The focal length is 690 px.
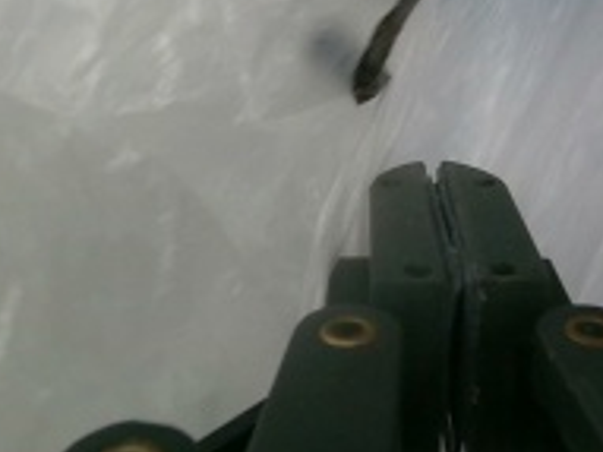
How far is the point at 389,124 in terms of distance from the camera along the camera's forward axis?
0.417 ft

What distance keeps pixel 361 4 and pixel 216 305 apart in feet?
0.217

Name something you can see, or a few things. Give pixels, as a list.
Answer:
- dark tie (386,36)

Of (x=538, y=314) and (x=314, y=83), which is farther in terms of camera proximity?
(x=314, y=83)

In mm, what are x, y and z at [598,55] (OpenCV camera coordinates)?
(59, -34, 130)

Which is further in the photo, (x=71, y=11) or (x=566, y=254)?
(x=71, y=11)

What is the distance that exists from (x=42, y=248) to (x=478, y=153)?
85mm

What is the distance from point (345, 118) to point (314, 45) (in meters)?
0.019

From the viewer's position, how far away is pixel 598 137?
12.4cm

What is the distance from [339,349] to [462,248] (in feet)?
0.073

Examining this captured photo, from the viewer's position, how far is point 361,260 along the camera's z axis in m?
0.089

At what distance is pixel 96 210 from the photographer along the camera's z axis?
5.45 inches

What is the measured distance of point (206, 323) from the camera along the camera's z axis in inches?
5.14

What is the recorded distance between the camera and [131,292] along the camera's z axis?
134mm

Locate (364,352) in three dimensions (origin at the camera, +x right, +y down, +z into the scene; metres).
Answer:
(0.006, 0.012, 0.068)

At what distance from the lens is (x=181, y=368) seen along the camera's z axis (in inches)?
5.09

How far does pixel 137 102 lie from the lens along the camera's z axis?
0.468ft

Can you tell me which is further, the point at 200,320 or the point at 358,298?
the point at 200,320
